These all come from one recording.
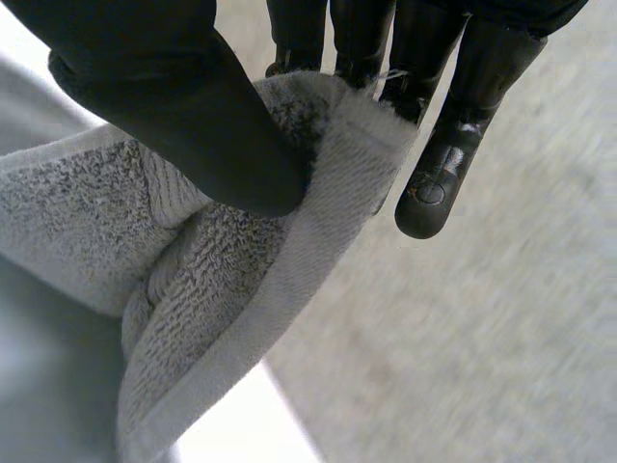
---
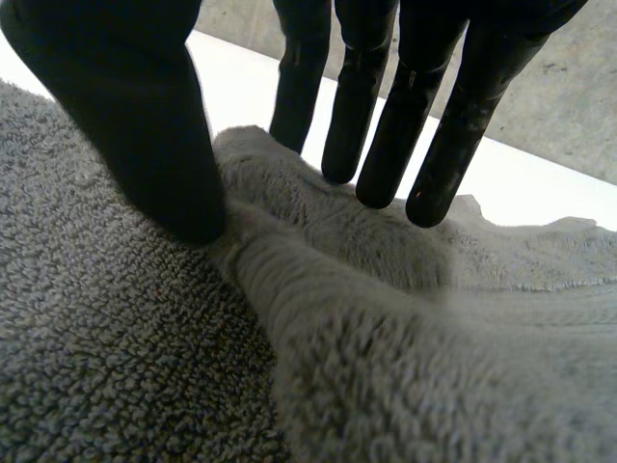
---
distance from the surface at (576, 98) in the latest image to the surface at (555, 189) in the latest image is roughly 18 cm
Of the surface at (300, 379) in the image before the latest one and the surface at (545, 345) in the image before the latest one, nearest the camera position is the surface at (545, 345) in the image before the latest one.
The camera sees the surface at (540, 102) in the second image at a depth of 51 cm.
